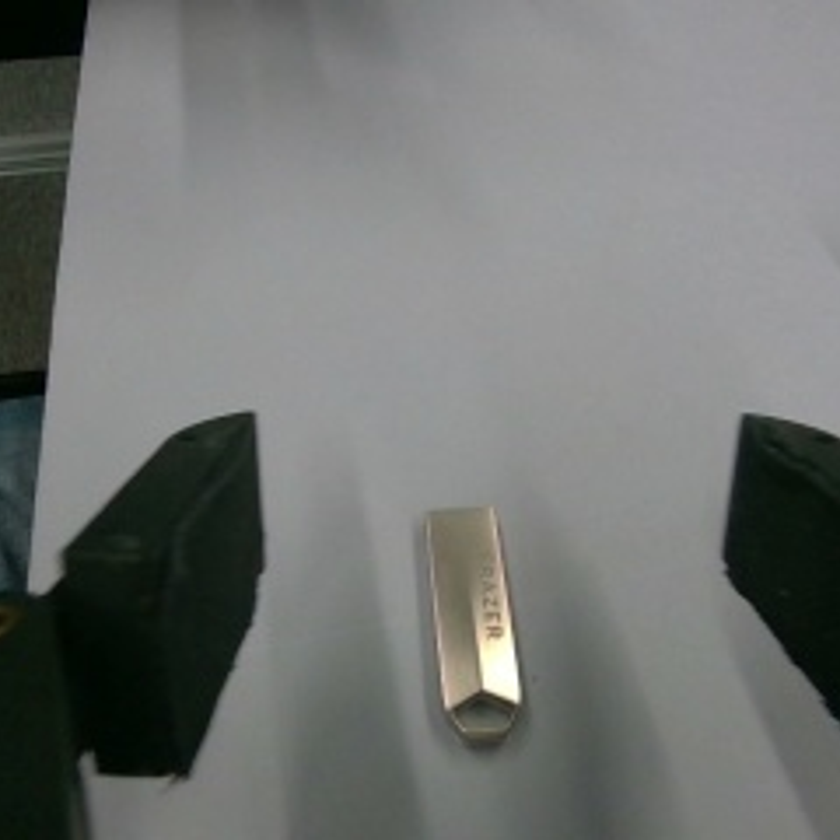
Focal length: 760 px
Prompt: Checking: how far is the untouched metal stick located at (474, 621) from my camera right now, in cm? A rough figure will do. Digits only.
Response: 12

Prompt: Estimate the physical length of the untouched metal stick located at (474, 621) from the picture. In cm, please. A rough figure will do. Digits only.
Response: 4

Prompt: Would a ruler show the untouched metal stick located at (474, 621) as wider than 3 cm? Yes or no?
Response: no

